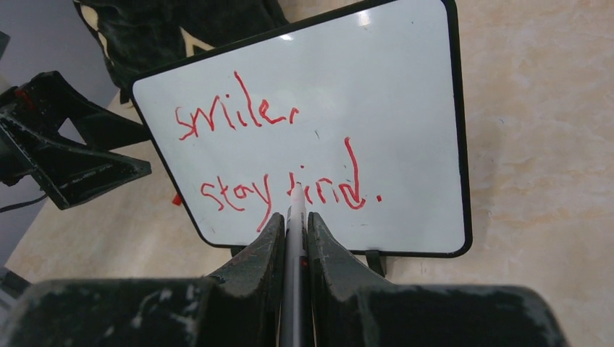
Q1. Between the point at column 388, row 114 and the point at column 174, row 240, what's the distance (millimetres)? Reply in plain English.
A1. ~359 mm

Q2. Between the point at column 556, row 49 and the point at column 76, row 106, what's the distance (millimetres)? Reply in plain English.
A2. ~543 mm

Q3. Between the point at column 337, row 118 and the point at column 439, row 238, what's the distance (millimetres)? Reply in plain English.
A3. ~135 mm

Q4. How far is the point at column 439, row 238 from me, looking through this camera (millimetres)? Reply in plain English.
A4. 267 mm, roughly.

